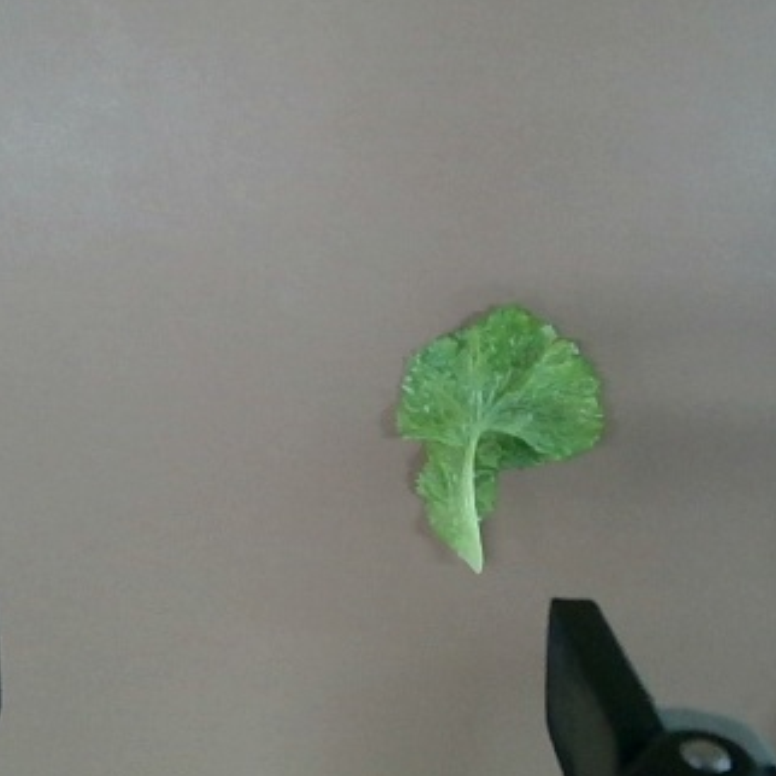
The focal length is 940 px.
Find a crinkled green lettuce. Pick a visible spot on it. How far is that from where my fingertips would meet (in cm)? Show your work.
Where the fingertips would meet: at (272, 652), depth ≈ 16.4 cm
Crinkled green lettuce: at (502, 396), depth ≈ 61.0 cm
Ahead = object depth - fingertip depth = 61.0 - 16.4 = 44.6 cm
Right of the fingertips ≈ 12.2 cm
Down from the fingertips ≈ 0.1 cm
Total distance = sqrt(ahead^2 + right^2 + down^2) = sqrt(44.6^2 + 12.2^2 + 0.1^2) = 46.2 cm
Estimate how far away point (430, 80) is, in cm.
61.0
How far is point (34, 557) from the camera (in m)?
0.649
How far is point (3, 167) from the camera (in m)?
0.622
